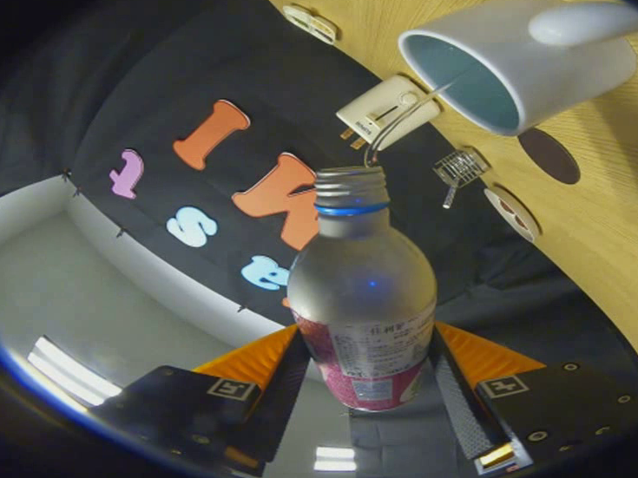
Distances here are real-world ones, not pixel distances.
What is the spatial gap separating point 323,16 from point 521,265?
147.5cm

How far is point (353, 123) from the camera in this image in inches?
18.50

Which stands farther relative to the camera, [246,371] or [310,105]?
[310,105]

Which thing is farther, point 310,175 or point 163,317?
point 163,317

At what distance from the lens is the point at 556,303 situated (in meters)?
0.95

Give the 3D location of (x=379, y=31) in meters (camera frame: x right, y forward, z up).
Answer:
(0.062, 0.252, 0.291)

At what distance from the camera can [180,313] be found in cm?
141.8

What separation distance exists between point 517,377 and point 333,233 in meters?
0.09

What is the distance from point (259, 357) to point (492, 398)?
8.8 centimetres

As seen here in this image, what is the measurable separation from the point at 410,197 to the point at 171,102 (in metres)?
0.88

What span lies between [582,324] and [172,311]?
6.735 feet

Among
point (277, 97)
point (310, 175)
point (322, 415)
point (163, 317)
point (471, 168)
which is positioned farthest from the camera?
point (322, 415)

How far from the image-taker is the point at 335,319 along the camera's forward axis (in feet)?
0.32

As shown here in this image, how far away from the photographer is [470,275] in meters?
1.30

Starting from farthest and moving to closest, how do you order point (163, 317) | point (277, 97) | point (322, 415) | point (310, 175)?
point (322, 415) → point (163, 317) → point (310, 175) → point (277, 97)

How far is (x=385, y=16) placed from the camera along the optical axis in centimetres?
20.4

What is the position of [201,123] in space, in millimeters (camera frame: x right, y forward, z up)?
(-361, 732, 382)

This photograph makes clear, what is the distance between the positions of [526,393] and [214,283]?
126.1 centimetres

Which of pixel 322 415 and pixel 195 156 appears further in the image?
pixel 322 415

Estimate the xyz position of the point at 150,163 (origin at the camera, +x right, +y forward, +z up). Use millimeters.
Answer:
(-571, 798, 274)

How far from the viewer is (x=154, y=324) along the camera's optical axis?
1.32 meters

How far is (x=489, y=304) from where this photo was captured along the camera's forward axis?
1219 mm

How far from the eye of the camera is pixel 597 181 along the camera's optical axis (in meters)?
0.19
